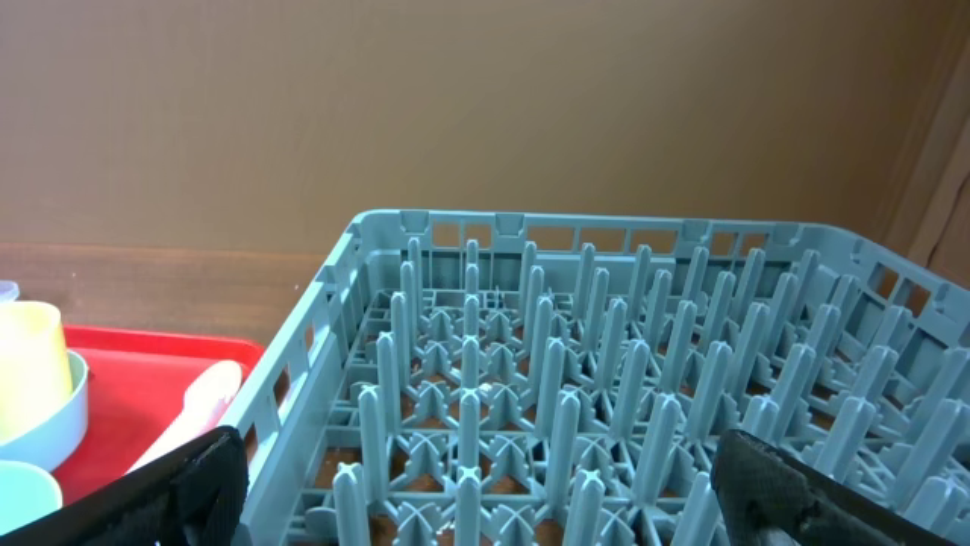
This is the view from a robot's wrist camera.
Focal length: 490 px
Q1. In this image, is the cup seen at x=35, y=369 less than 20 cm from the tips of the fingers? True or false?
A1. False.

